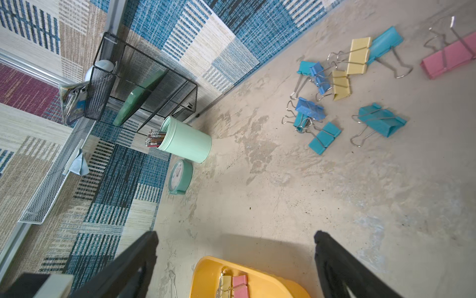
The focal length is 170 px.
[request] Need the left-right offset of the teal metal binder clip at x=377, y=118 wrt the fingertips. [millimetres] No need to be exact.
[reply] right: 200 millimetres
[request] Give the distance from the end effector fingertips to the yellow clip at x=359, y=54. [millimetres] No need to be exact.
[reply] approximately 339 millimetres
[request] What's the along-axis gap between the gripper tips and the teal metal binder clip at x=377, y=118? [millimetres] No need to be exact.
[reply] approximately 168 millimetres
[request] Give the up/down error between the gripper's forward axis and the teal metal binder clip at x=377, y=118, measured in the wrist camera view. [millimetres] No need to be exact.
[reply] up: 16 millimetres
